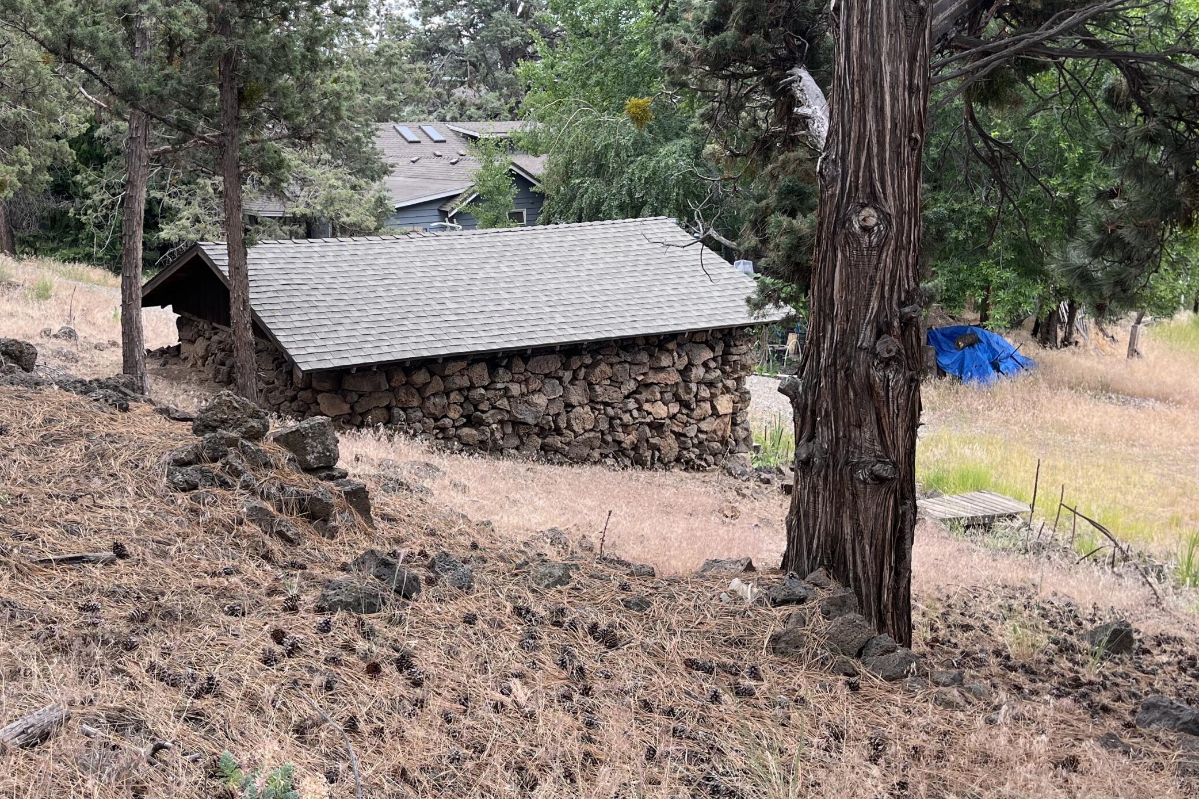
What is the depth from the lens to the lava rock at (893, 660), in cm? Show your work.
Edge pixels: (867, 641), (913, 671)
Real size parallel to the image plane ≈ 27.1 cm
Apparent size = √((913 - 867)² + (671 - 641)²) = 55 px
Focal length ≈ 1300 px
Depth = focal length × real size / apparent size = 1300 × 27.1 / 55 = 640.5 cm
